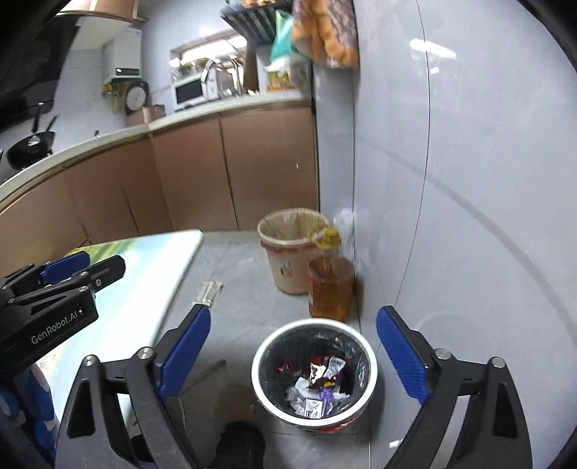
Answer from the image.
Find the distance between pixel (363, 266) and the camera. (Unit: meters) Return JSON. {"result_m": 0.738}
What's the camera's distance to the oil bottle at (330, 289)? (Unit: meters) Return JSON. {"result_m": 0.679}
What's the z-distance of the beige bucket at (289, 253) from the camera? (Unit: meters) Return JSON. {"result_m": 0.773}
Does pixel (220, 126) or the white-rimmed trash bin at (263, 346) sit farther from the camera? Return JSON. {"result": "pixel (220, 126)"}
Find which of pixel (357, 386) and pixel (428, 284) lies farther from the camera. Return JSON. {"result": "pixel (357, 386)"}
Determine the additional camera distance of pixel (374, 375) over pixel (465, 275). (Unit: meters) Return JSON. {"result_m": 0.176}
